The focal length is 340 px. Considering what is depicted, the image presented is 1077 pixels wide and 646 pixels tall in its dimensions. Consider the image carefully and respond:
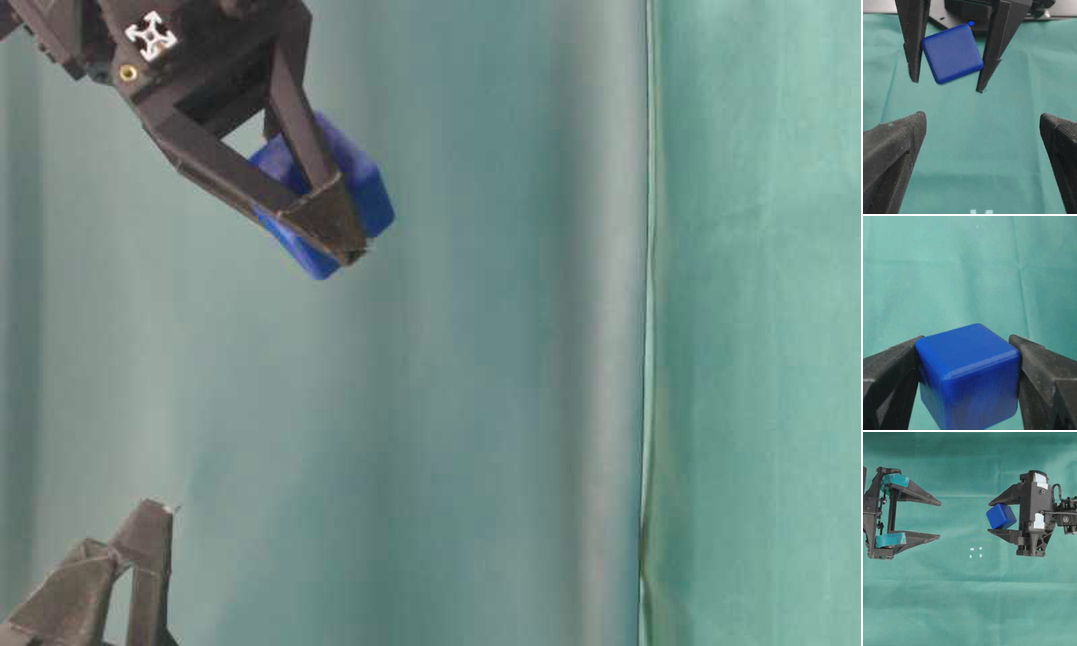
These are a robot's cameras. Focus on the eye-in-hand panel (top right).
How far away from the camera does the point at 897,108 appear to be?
537 mm

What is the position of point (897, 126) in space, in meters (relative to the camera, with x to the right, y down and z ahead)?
(-0.029, 0.008, 0.135)

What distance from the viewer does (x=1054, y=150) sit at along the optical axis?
14.4 centimetres

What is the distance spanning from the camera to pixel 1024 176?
460mm

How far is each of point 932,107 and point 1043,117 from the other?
1.288 ft

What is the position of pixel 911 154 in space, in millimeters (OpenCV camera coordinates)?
(-25, 21, 146)

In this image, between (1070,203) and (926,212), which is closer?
(1070,203)

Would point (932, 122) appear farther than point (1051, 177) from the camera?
Yes

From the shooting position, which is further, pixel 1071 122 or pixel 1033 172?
pixel 1033 172

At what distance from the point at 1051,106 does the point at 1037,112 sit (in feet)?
0.091

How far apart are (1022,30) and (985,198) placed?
0.357 meters

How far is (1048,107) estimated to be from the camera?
1.768 ft

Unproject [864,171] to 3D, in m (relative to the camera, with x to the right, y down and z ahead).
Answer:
(-0.030, 0.018, 0.098)

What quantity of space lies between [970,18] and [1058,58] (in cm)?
18.5

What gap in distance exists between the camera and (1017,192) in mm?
444

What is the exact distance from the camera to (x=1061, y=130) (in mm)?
132

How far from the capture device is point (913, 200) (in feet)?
1.440

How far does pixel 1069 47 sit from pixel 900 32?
32.4 cm

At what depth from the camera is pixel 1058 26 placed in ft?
2.152

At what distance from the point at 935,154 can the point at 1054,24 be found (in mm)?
362

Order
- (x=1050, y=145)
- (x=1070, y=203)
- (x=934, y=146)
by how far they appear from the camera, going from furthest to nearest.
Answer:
1. (x=934, y=146)
2. (x=1050, y=145)
3. (x=1070, y=203)

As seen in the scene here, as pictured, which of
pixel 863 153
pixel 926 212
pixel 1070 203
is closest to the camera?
pixel 863 153

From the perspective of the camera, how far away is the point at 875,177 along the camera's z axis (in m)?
0.106
